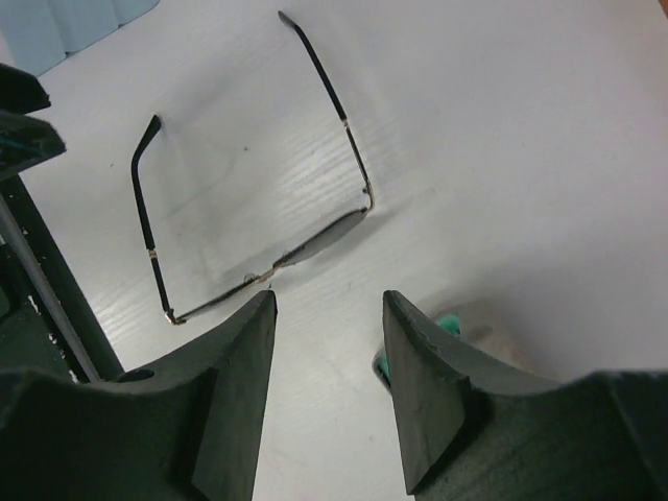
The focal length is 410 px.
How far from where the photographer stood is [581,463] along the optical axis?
0.127ft

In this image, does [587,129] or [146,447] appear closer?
[146,447]

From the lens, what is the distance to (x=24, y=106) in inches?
7.01

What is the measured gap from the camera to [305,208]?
0.272 metres

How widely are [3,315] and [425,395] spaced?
0.374 metres

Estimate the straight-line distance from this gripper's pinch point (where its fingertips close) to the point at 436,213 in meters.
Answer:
0.130

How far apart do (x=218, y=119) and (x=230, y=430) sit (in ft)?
0.789

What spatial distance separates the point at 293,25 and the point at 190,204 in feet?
0.455

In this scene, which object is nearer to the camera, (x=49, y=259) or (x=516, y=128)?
(x=516, y=128)

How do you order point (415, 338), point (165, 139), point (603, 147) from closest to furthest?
point (415, 338) → point (603, 147) → point (165, 139)

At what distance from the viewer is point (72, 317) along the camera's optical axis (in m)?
0.323

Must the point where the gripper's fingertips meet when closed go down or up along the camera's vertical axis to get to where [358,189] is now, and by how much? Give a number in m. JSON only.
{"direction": "up", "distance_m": 0.057}

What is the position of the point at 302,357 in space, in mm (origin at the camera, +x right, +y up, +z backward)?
(-22, -73, -282)

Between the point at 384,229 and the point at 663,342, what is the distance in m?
0.174

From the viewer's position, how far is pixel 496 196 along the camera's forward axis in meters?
0.246

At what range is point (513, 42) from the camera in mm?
237

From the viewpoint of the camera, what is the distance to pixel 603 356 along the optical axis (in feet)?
0.789

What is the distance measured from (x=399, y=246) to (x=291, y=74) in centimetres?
13.3

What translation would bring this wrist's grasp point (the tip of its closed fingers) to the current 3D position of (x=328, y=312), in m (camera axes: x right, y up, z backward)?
(-0.002, -0.024, -0.125)

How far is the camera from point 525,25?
235mm

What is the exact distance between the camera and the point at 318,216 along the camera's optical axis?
271 millimetres

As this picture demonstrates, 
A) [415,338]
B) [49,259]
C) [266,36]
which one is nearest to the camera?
[415,338]

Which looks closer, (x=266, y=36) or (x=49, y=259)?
(x=266, y=36)

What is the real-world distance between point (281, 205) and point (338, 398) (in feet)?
0.451

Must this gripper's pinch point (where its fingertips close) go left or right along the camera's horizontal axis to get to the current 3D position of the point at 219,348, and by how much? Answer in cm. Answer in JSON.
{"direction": "left", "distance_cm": 2.4}

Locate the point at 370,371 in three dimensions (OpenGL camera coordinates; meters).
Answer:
(0.024, -0.080, -0.272)

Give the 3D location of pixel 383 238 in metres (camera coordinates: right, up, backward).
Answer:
(0.032, 0.009, -0.263)
